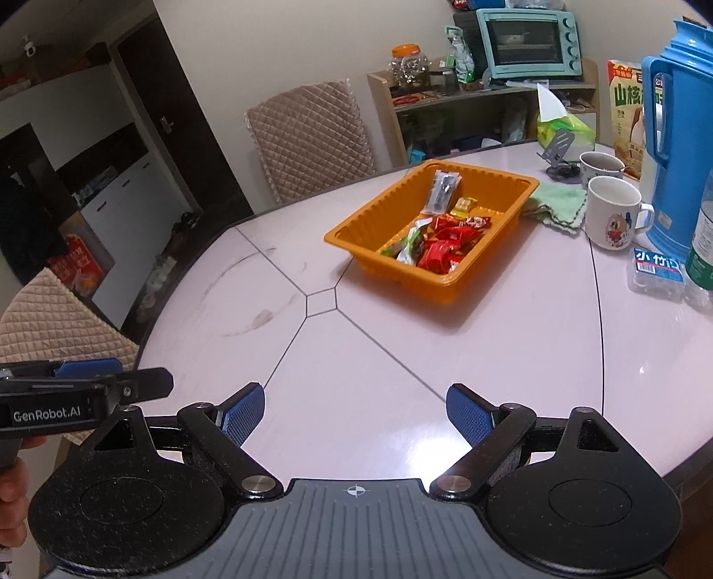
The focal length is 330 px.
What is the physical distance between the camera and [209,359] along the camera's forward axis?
0.465 m

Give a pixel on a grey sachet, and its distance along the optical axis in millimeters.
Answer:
[444, 189], 518 millimeters

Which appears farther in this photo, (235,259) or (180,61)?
(180,61)

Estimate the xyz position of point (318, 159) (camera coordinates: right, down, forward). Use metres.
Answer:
(-0.148, -0.586, 1.222)

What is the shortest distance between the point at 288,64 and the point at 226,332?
48.75 inches

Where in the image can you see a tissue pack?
[657,267]

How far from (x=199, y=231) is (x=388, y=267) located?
2.783 meters

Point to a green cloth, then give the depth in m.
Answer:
(559, 203), 0.435 m

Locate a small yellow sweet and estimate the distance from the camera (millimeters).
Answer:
(464, 206), 514 millimeters

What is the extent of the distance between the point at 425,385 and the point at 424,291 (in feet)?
0.409

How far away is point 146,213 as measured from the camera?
2.370 m

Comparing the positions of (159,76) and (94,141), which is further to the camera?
(159,76)

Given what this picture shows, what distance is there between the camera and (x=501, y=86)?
935 millimetres

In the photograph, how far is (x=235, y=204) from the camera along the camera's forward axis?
2880 mm

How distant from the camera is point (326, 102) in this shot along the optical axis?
107.7cm

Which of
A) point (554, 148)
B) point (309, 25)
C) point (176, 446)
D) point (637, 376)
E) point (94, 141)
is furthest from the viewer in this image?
point (94, 141)

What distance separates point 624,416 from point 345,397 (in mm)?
301

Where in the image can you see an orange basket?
(490,254)

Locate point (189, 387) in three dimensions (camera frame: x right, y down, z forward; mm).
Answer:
(-243, 116, 435)

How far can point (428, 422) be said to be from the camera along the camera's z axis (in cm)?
30.9

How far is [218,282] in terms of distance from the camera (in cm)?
60.6

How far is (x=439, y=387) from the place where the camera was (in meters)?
0.332
